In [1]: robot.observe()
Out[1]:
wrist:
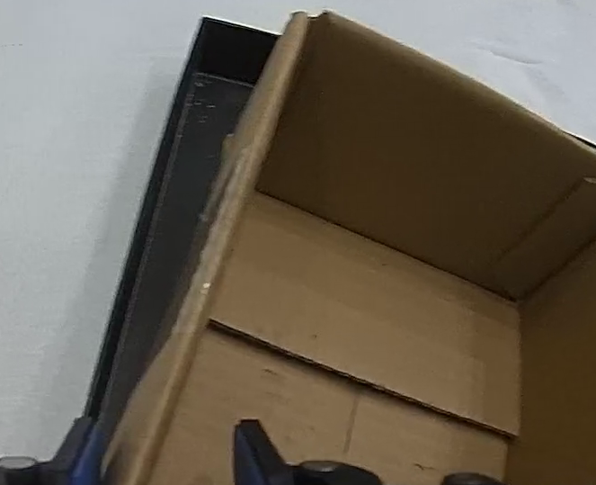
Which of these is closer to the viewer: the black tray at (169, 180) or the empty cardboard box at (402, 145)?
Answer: the empty cardboard box
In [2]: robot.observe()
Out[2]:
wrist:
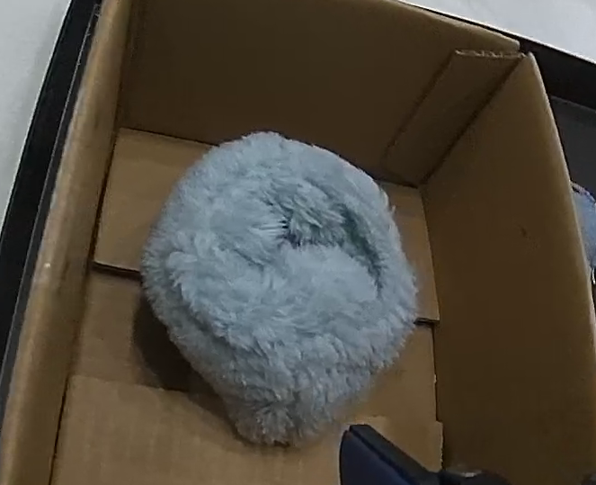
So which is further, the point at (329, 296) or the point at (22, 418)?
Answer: the point at (329, 296)
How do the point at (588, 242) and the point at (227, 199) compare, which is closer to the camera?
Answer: the point at (227, 199)
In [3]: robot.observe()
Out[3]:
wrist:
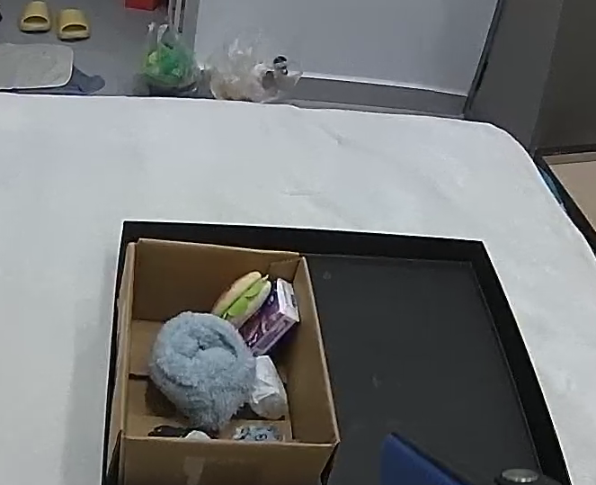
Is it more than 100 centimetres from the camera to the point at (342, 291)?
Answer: no
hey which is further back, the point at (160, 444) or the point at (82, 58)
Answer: the point at (82, 58)
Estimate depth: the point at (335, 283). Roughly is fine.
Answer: 71 centimetres
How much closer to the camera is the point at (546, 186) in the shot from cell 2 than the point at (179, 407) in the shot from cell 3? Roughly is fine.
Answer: 29 centimetres
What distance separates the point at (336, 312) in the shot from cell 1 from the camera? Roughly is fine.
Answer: 26 centimetres
